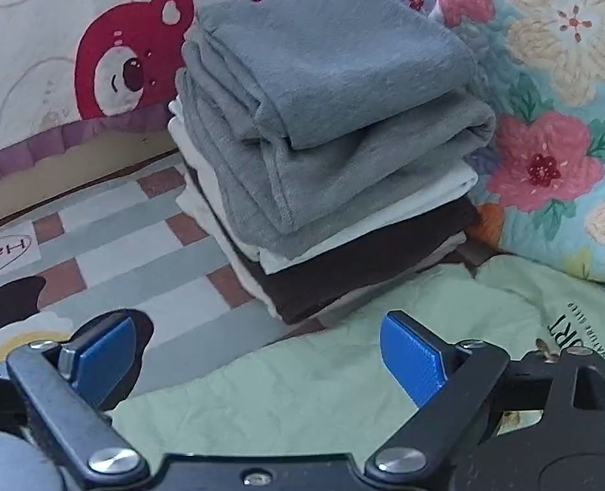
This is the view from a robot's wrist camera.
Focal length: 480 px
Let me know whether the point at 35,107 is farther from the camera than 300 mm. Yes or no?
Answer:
yes
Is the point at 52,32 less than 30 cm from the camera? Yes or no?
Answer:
no
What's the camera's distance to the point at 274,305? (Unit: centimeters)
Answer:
The camera is separated from the point at 274,305 by 48.2 cm.
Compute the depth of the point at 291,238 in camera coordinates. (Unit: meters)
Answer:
Measured from the camera, the point at 291,238 is 0.415 m away.
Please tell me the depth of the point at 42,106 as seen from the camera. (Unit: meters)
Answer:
Along the camera's viewing axis, the point at 42,106 is 0.623 m out.
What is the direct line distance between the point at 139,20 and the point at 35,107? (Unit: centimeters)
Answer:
The point at 139,20 and the point at 35,107 sit about 20.7 cm from each other.
